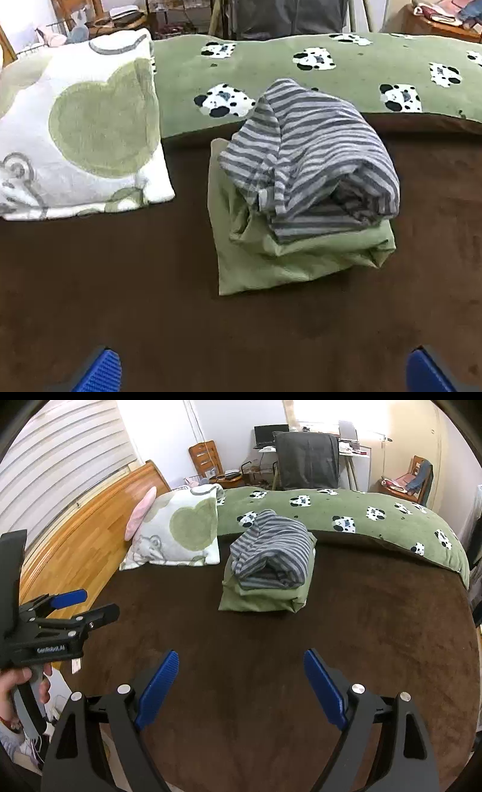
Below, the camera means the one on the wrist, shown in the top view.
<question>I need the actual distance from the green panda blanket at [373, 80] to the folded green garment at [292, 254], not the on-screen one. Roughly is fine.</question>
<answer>19 inches</answer>
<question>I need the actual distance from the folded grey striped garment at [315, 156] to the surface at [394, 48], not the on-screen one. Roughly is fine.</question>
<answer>23 inches</answer>
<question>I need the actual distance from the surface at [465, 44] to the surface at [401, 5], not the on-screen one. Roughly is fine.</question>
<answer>44 inches</answer>
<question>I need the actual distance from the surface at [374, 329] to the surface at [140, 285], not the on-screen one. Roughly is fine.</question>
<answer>15 inches</answer>
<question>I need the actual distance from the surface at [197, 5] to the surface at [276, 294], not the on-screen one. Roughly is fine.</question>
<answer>61 inches</answer>
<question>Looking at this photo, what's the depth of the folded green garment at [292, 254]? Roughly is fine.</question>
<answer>20 inches</answer>
